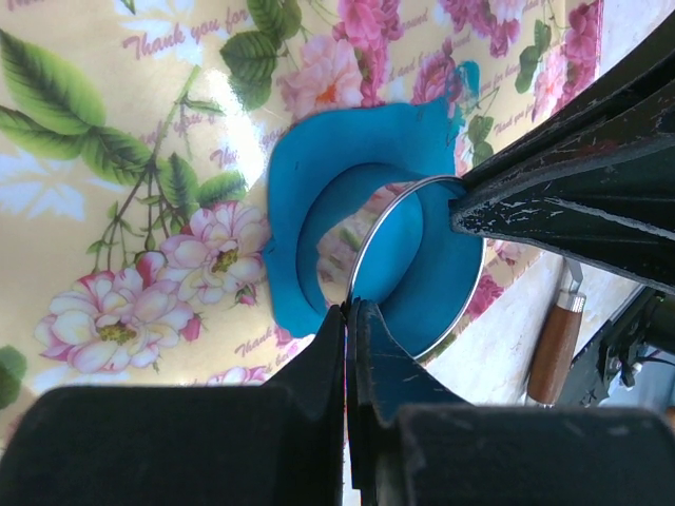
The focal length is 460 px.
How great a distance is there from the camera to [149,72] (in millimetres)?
121

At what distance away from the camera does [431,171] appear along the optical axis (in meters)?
0.197

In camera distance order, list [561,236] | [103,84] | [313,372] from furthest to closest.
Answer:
[561,236] → [103,84] → [313,372]

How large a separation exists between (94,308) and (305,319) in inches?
2.98

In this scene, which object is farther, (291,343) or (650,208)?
(291,343)

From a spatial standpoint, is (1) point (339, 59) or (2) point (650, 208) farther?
(1) point (339, 59)

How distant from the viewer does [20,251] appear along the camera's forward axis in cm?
11.6

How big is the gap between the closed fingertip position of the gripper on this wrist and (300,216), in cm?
3.9

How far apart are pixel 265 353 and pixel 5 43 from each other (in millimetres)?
121

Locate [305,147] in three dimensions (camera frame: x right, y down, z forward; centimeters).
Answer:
(-1.1, -3.6, 15.5)

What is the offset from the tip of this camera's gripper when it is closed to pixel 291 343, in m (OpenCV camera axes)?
(-0.023, 0.017, 0.033)

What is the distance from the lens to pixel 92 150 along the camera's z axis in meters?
0.119

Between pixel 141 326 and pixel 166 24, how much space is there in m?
0.087

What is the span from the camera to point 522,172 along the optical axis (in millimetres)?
139

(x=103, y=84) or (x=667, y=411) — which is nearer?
(x=103, y=84)

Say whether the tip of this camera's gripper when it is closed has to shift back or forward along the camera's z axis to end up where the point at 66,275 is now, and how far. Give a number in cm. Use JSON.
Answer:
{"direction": "back", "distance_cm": 2.5}

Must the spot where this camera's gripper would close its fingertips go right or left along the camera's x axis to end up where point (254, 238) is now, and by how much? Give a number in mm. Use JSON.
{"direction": "left", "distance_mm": 33}

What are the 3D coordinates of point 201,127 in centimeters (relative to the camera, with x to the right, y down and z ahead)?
(-3.9, -3.7, 13.4)

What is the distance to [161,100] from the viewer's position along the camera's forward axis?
0.125 metres

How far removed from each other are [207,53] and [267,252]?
6.6 cm

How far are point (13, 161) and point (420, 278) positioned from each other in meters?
0.139

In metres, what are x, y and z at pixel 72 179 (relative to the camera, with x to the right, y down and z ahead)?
(-0.068, -0.019, 0.118)

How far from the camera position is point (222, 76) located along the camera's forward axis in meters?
0.133

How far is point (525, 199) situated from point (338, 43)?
0.081 m

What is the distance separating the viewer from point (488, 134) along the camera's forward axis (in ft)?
0.716

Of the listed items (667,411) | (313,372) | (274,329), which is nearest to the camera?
(313,372)

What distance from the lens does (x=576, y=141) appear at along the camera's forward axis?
12.6cm
